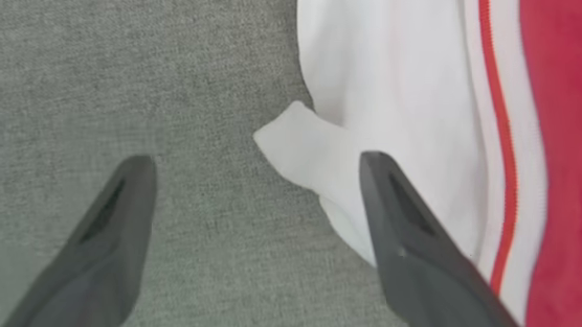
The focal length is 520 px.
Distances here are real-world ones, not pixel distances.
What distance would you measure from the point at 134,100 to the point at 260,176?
0.155 feet

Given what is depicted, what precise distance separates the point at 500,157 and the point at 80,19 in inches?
5.60

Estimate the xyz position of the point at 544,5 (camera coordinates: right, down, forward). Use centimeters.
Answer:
(8.2, -5.1, 16.3)

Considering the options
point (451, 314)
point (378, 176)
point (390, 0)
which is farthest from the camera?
point (390, 0)

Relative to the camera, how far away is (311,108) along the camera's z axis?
0.544 feet

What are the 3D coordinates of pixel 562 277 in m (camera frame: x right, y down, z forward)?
(0.084, 0.035, 0.169)

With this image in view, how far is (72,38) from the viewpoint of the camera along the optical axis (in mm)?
160

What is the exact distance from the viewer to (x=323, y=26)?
0.514 feet

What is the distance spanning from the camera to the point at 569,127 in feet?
0.55

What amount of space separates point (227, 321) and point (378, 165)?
0.10m

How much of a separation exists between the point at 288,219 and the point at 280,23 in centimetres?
6.4

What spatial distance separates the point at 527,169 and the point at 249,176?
0.09 m

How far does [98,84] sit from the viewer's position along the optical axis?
16.1cm

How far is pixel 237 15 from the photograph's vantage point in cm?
16.4

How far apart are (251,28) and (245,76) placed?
0.053ft

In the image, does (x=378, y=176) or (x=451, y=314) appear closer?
(x=451, y=314)

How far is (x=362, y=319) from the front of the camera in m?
0.18

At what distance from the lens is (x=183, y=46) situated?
0.16m

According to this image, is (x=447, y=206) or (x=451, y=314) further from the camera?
(x=447, y=206)

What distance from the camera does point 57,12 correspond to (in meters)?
0.16

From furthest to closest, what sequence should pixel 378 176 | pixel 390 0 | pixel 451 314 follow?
pixel 390 0 → pixel 378 176 → pixel 451 314

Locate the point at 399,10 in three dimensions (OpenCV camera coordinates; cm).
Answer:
(3.4, -4.8, 15.7)
